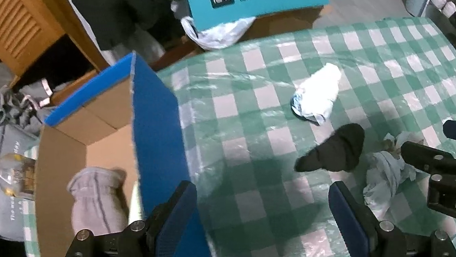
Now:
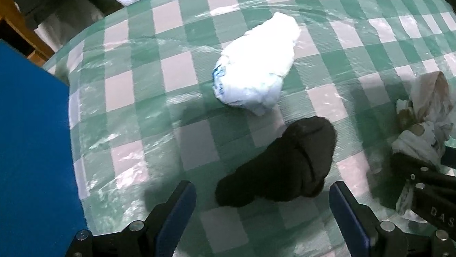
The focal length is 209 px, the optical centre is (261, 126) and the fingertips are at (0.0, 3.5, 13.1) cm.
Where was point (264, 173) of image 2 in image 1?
[326, 152]
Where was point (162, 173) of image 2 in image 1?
[259, 157]
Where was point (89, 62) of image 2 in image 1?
[195, 84]
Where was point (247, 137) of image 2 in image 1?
[312, 137]
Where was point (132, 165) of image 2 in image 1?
[238, 152]
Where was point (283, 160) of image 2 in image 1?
[335, 146]
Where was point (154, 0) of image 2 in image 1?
[242, 47]
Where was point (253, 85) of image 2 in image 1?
[319, 105]
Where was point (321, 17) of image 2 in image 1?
[352, 63]
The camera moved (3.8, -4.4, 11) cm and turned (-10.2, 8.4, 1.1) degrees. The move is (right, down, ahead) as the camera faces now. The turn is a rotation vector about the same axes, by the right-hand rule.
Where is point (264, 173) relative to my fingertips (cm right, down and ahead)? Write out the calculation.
Same point in image 1: (326, 152)
Lens distortion: small
With the camera's turn undone = (326, 152) rotated by (10.2, -8.4, -1.1) degrees = (293, 113)
Disparity in y = 113 - 173 = -60 px
Pixels from centre = 113 - 126 = -13 px
Depth = (focal length × move down - pixels from centre × move ahead) / disparity = (209 × (-4.4) - (-13) × 11) / (-60) = (-919.6 - (-143)) / (-60) = -776.6 / (-60) = 12.9 cm
Right of the camera = (x - centre x) × depth / focal length = (264 - 261) × 12.9 / 209 = 0.2 cm
Down from the camera = (y - centre y) × depth / focal length = (173 - 126) × 12.9 / 209 = 2.9 cm
Offset = (right, down, depth) - fingertips = (0.2, 2.9, 12.9) - (0.0, 3.5, 13.1) = (0.2, -0.6, -0.2) cm
Would the fingertips close on that exact spot? yes
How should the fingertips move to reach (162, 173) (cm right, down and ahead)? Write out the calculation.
Same point in image 1: (259, 157)
Lens distortion: too large to triangulate
Depth by eye ≈ 14.8 cm
Right of the camera ≈ -7.7 cm
Down from the camera ≈ 3.6 cm
Offset = (right, down, depth) - fingertips = (-7.7, 3.6, 14.8) - (0.0, 3.5, 13.1) = (-7.7, 0.1, 1.7) cm
Would the fingertips close on that exact spot? no
